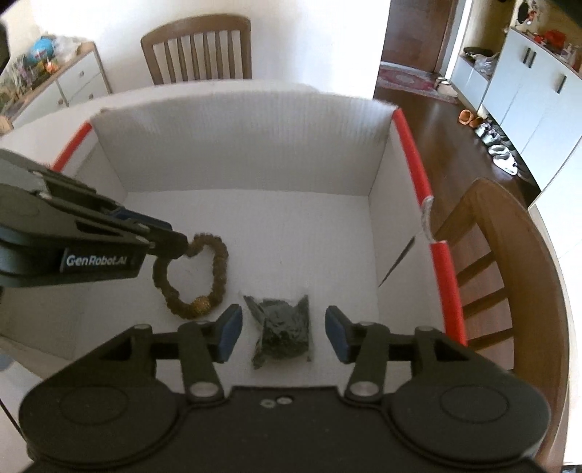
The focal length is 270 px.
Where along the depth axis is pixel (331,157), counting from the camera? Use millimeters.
Approx. 228 millimeters
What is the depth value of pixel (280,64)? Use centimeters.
Approx. 95.5 centimeters
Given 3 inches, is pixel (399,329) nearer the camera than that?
No
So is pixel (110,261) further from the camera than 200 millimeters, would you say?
No
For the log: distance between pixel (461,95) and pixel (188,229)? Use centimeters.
Approx. 273.4 centimeters
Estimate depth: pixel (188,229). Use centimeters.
Approx. 24.7 centimeters
